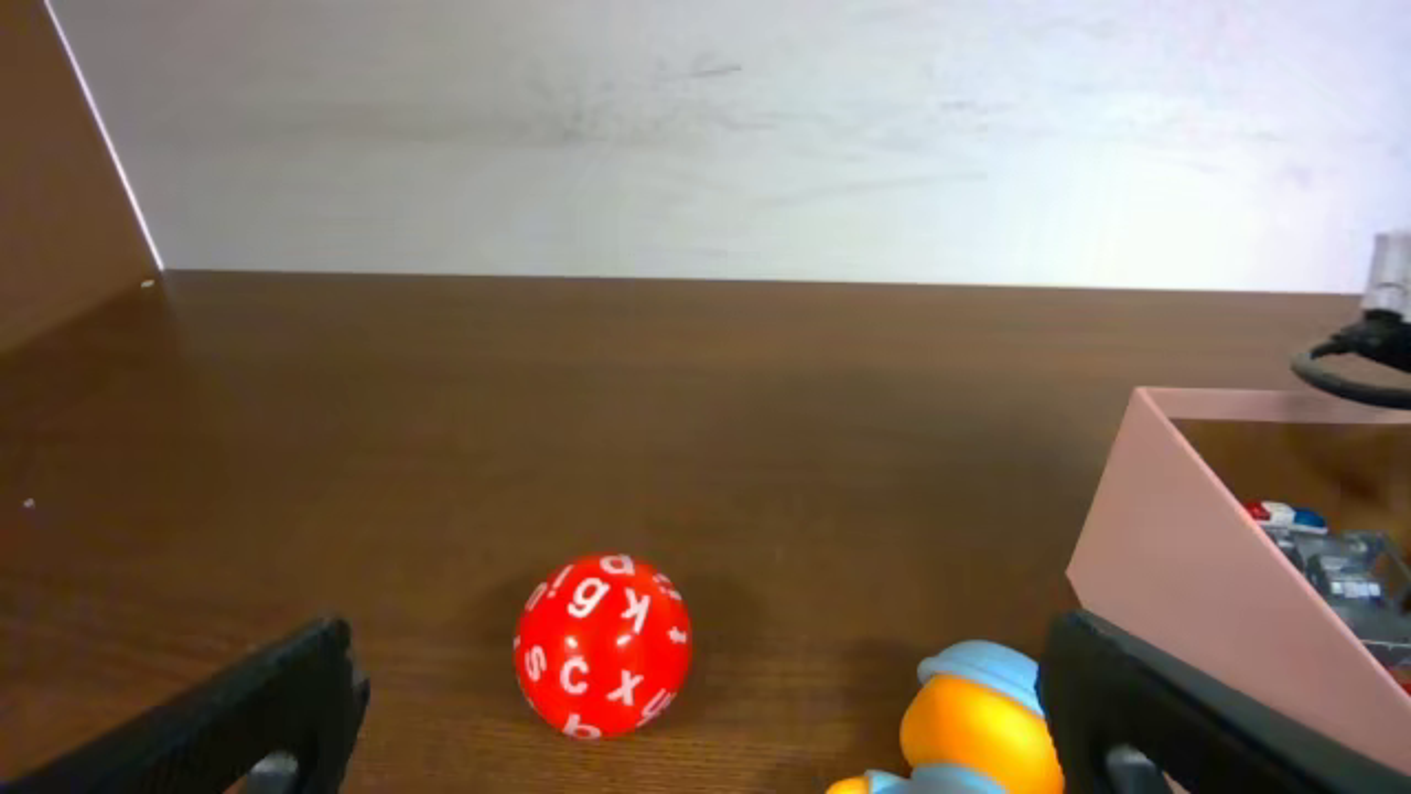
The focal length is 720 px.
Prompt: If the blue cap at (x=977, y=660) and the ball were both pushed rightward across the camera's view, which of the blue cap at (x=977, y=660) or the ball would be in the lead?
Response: The blue cap.

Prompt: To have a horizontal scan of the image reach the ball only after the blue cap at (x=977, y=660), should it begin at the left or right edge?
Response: Right.

